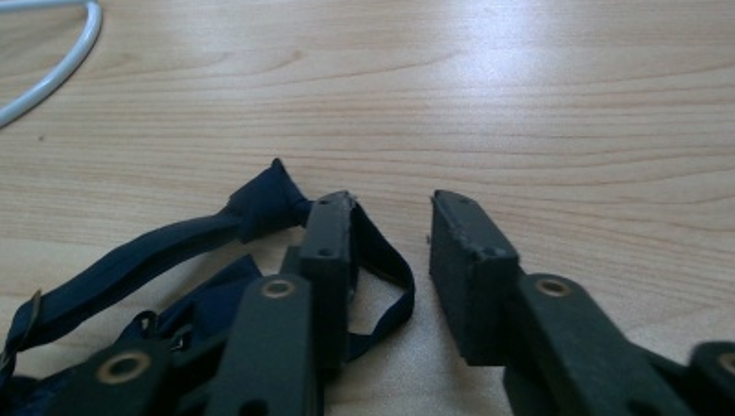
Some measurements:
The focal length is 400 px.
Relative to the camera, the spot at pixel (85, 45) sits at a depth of 183mm.
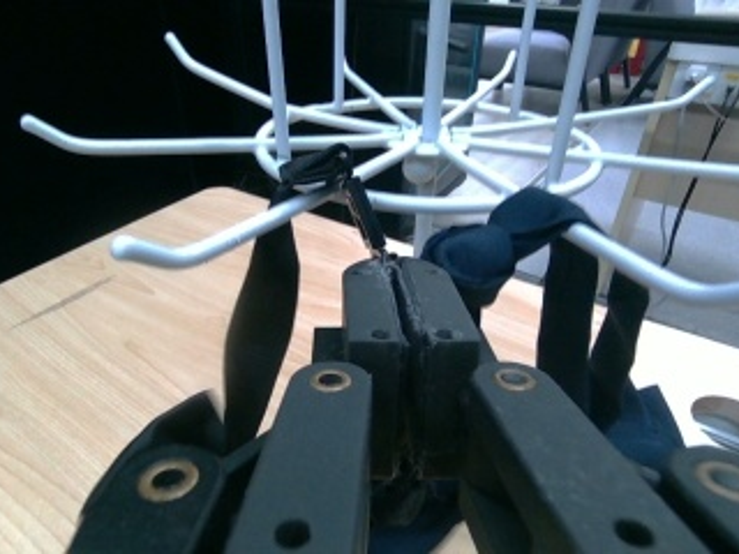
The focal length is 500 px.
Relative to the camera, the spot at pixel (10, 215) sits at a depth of 993mm.
